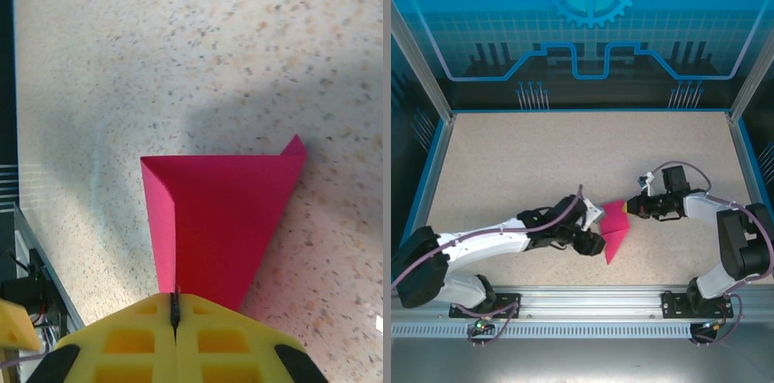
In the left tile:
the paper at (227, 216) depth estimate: 129 mm.
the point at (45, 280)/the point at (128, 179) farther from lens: The point at (45, 280).
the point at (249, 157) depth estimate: 126 mm.
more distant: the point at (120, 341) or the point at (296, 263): The point at (296, 263).
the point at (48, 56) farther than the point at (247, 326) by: 331 mm.
